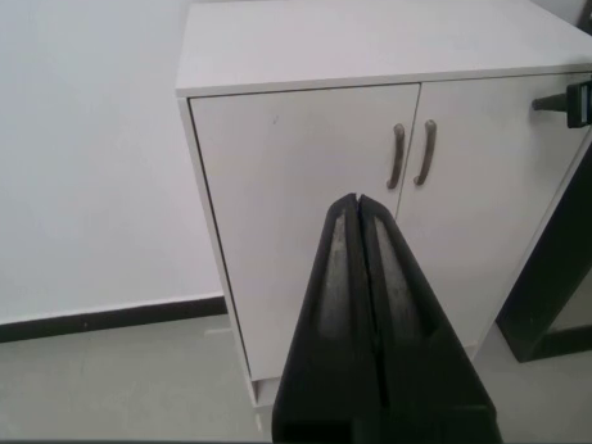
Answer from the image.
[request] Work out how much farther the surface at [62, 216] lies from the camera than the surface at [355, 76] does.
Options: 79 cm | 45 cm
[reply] 45 cm
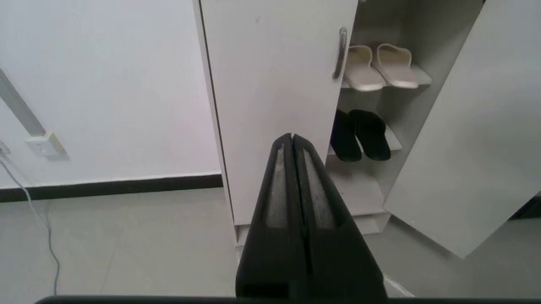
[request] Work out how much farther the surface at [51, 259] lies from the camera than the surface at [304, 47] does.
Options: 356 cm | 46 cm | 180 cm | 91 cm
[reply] 46 cm
